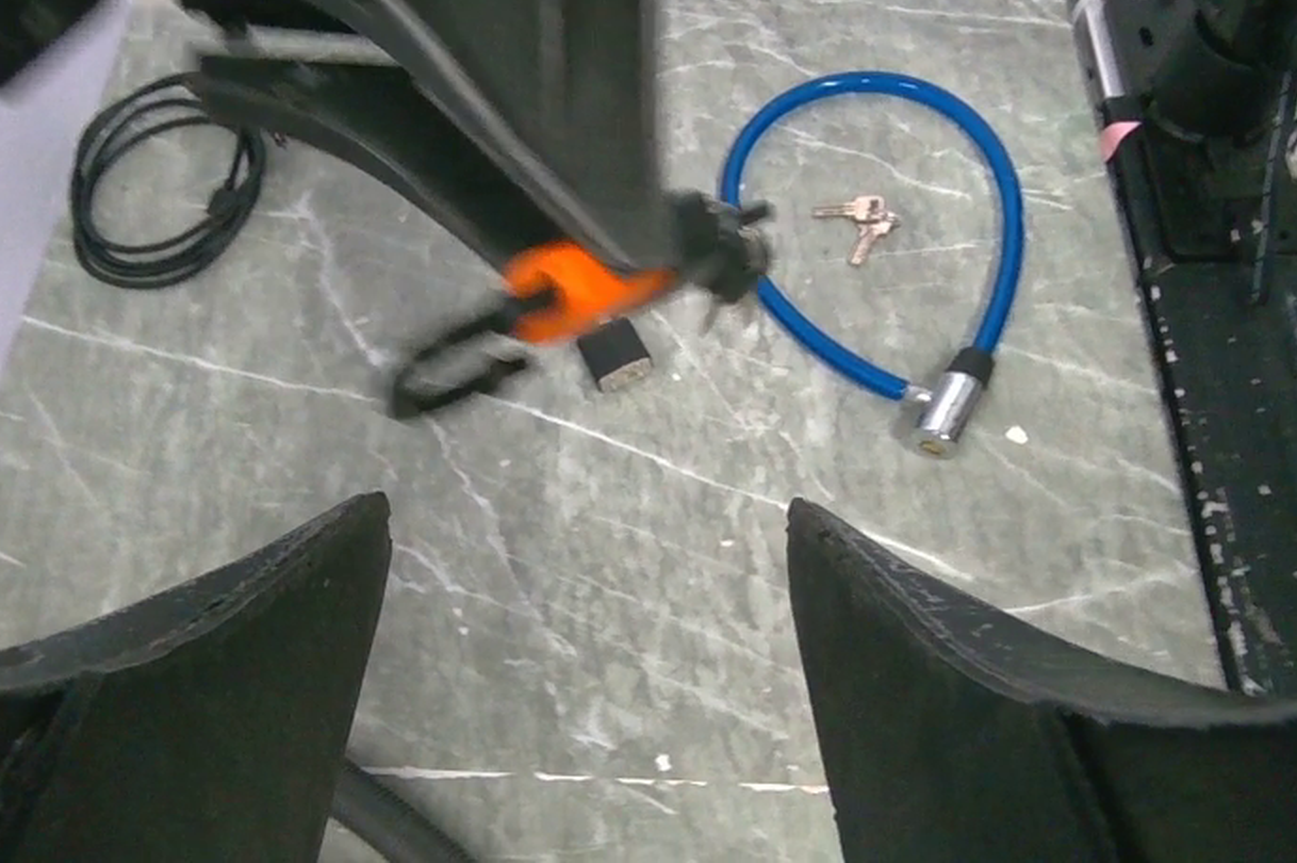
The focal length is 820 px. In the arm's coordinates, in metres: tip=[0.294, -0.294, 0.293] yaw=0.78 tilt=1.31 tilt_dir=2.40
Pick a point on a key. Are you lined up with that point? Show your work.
Key: at (864, 208)
Where the gripper would land if it went straight down: (711, 678)
Error right in the image ≈ 0.102 m
Error up in the image ≈ 0.266 m
Image right, in the arm's axes = (cos(yaw), sin(yaw)) = (cos(0.78), sin(0.78)) = (0.711, 0.703)
Image up, in the arm's axes = (-sin(yaw), cos(yaw)) = (-0.703, 0.711)
Move = error right × image right + error up × image up = 0.102 × (0.711, 0.703) + 0.266 × (-0.703, 0.711) = (-0.114, 0.261) m
Target = tip + move = (0.294, -0.294) + (-0.114, 0.261) = (0.180, -0.033) m
Distance to move = √((-0.114)² + 0.261²) = 0.285 m
Lined up (within 0.02 m)? 0.285 ≥ 0.02, so no
